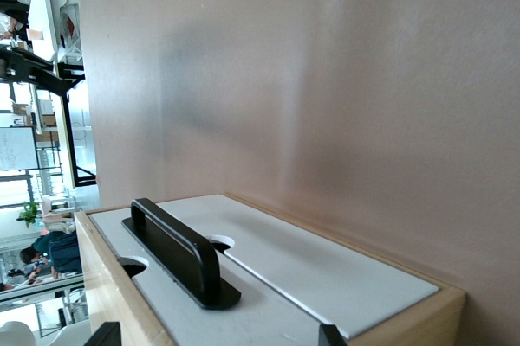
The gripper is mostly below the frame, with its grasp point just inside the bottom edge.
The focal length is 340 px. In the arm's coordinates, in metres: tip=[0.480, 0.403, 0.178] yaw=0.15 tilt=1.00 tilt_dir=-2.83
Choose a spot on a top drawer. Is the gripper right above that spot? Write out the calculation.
Top drawer: at (226, 333)
Spot straight below the gripper: (416, 253)
Gap right in the picture ≈ -0.017 m
Gap up in the picture ≈ -0.016 m
Picture right, in the arm's axes = (cos(yaw), sin(yaw)) = (cos(0.15), sin(0.15)) = (0.989, 0.149)
Picture up, in the arm's axes = (-sin(yaw), cos(yaw)) = (-0.149, 0.989)
Move = gap right · picture right + gap up · picture up = -0.017 · (0.989, 0.149) + (-0.016) · (-0.149, 0.989) = (-0.014, -0.018) m
New position = tip + move = (0.480, 0.403) + (-0.014, -0.018) = (0.466, 0.385) m
Length of the move = √((-0.014)² + (-0.018)²) = 0.023 m
Lined up (within 0.02 m)? 0.023 ≥ 0.02, so no
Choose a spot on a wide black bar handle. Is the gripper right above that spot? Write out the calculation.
Wide black bar handle: at (177, 252)
Spot straight below the gripper: (416, 253)
Gap right in the picture ≈ -0.126 m
Gap up in the picture ≈ -0.007 m
Picture right, in the arm's axes = (cos(yaw), sin(yaw)) = (cos(0.15), sin(0.15)) = (0.989, 0.149)
Picture up, in the arm's axes = (-sin(yaw), cos(yaw)) = (-0.149, 0.989)
Move = gap right · picture right + gap up · picture up = -0.126 · (0.989, 0.149) + (-0.007) · (-0.149, 0.989) = (-0.124, -0.026) m
New position = tip + move = (0.480, 0.403) + (-0.124, -0.026) = (0.356, 0.377) m
Length of the move = √((-0.124)² + (-0.026)²) = 0.127 m
Lined up (within 0.02 m)? 0.127 ≥ 0.02, so no
